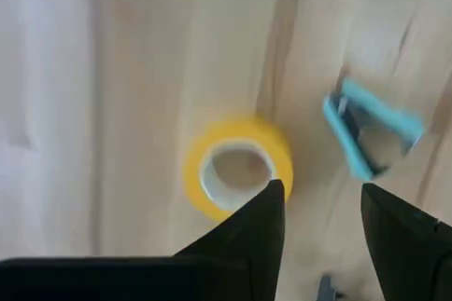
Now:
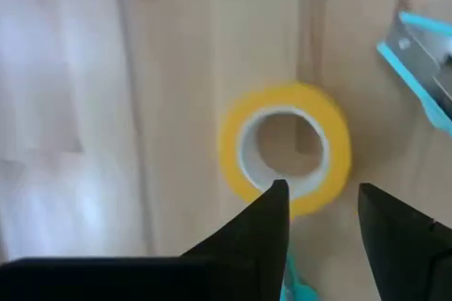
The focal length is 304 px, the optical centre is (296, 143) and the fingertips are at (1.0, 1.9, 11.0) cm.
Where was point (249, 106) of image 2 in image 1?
[214, 135]
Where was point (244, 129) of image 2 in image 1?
[208, 154]
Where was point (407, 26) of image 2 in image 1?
[346, 93]
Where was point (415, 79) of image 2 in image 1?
[344, 134]
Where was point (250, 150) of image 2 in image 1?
[209, 170]
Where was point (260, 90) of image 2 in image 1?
[222, 122]
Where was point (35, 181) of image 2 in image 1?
out of view
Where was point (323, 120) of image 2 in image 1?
[273, 153]
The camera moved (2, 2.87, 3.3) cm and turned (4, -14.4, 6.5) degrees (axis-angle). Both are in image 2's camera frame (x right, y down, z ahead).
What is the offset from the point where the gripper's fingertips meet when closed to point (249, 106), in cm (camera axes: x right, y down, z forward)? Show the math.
In image 1: (214, 135)
Lens distortion: small
Corrected for the turn = (214, 135) rotated by (-4, 14.4, -6.5) degrees = (293, 161)
Parallax in y = 161 − 106 = 55 px
Pixels from centre = 161 − 143 = 18 px
Depth = (focal length × move down − pixels from centre × move ahead) / parallax = (304 × 2.87 − 18 × 3.3) / 55 = (872.48 − 59.4) / 55 = 813.08 / 55 = 14.8 cm
Right of the camera = (x − centre x) × depth / focal length = (249 − 296) × 14.8 / 304 = -2.3 cm
Down from the camera = (y − centre y) × depth / focal length = (106 − 143) × 14.8 / 304 = -1.8 cm
From the fingertips = (right, down, depth) − fingertips = (-2.3, -1.8, 14.8) − (1.0, 1.9, 11.0) = (-3.3, -3.7, 3.8) cm
Between the fingers? no
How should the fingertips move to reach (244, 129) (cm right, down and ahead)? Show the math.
In image 1: (208, 154)
Lens distortion: small
Corrected for the turn = (208, 154) rotated by (-4, 14.4, -6.5) degrees = (289, 180)
Parallax in y = 180 − 129 = 51 px
Pixels from centre = 180 − 143 = 37 px
Depth = (focal length × move down − pixels from centre × move ahead) / parallax = (304 × 2.87 − 37 × 3.3) / 51 = (872.48 − 122.1) / 51 = 750.38 / 51 = 14.7 cm
Right of the camera = (x − centre x) × depth / focal length = (244 − 296) × 14.7 / 304 = -2.5 cm
Down from the camera = (y − centre y) × depth / focal length = (129 − 143) × 14.7 / 304 = -0.7 cm
From the fingertips = (right, down, depth) − fingertips = (-2.5, -0.7, 14.7) − (1.0, 1.9, 11.0) = (-3.5, -2.6, 3.7) cm
Between the fingers? no
